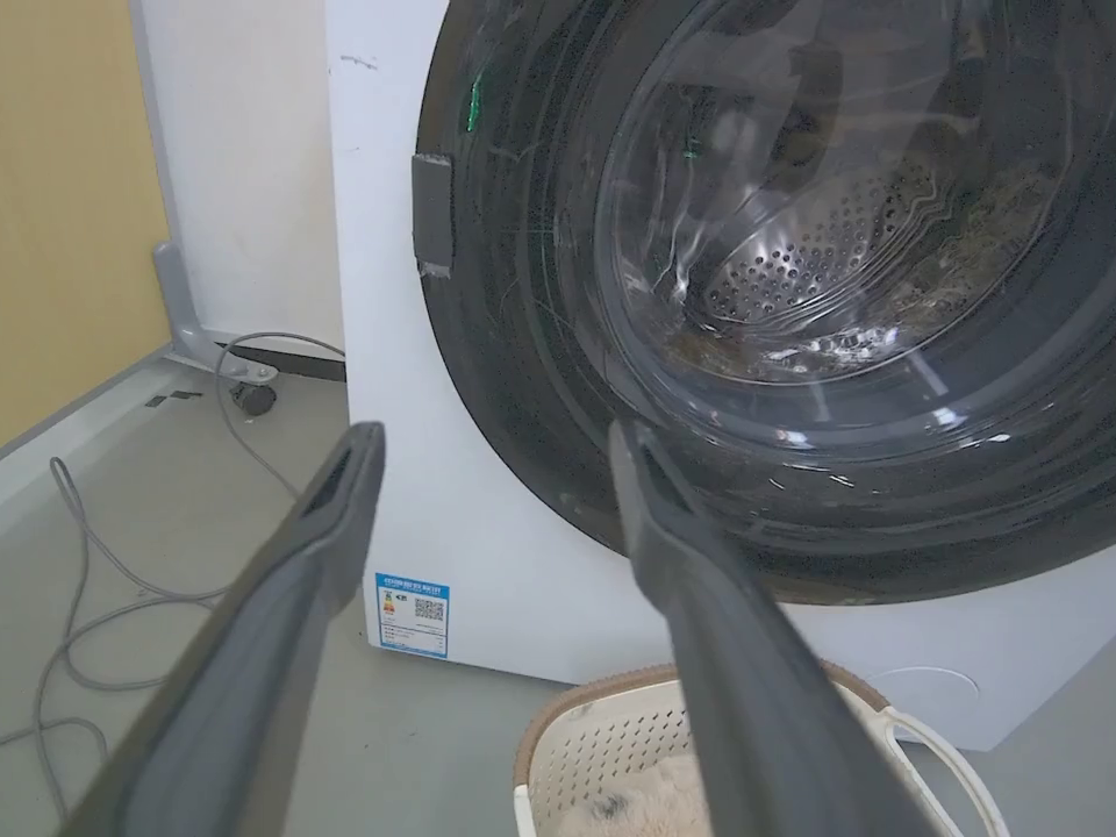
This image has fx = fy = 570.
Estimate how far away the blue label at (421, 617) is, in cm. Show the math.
Real span ≈ 6.8 cm
Endpoints: (378, 609), (448, 622)
Span in the image = √((448 − 378)² + (622 − 609)²) = 71 px
Depth = focal length × real span / span in the image = 570 × 6.8 / 71 = 54.6 cm
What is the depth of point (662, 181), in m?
0.34
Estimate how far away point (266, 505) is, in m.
0.78
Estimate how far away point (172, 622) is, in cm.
61.4
